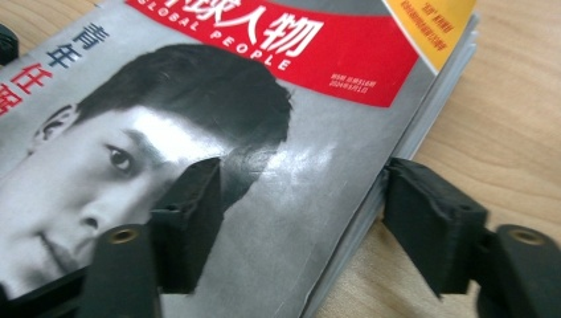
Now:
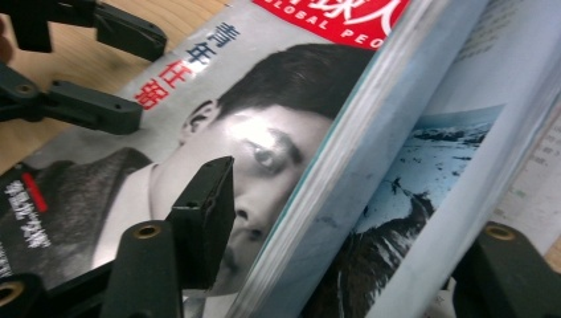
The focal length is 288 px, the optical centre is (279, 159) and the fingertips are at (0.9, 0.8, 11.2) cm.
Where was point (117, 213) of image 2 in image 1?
out of view
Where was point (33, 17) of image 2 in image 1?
out of view
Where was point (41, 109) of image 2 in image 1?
out of view
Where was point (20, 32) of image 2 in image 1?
out of view
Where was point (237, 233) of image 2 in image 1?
[85, 244]
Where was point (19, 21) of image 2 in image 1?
out of view
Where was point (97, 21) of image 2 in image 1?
out of view
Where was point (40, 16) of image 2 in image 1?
out of view
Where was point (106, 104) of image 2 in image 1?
out of view
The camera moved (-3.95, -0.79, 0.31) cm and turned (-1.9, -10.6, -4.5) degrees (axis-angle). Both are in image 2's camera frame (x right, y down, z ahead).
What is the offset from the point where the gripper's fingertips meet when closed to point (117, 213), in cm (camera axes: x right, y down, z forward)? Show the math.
Match in image 1: out of view, so can't triangulate
Estimated depth: about 13.7 cm
Right of the camera = (x - centre x) * depth / focal length = (117 - 279) * 13.7 / 288 = -7.7 cm
Down from the camera = (y - centre y) * depth / focal length = (213 - 159) * 13.7 / 288 = 2.6 cm
Offset = (right, down, depth) - fingertips = (-7.7, 2.6, 13.7) - (0.9, 0.8, 11.2) = (-8.6, 1.8, 2.5) cm
If I closed now, would that point be between the fingertips? no
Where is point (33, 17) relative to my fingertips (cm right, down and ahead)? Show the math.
Match in image 1: out of view, so can't triangulate
Estimated depth: about 16.3 cm
Right of the camera = (x - centre x) * depth / focal length = (33 - 279) * 16.3 / 288 = -13.9 cm
Down from the camera = (y - centre y) * depth / focal length = (17 - 159) * 16.3 / 288 = -8.0 cm
Offset = (right, down, depth) - fingertips = (-13.9, -8.0, 16.3) - (0.9, 0.8, 11.2) = (-14.8, -8.8, 5.1) cm
If I closed now, would that point be between the fingertips? no
